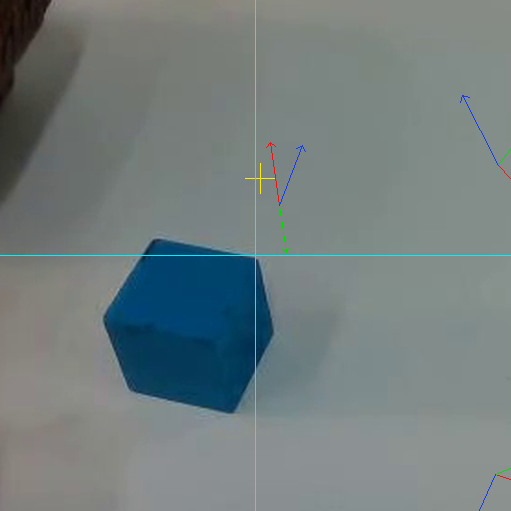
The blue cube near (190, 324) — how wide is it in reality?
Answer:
7.3 centimeters
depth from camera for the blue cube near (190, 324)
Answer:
44.9 centimeters
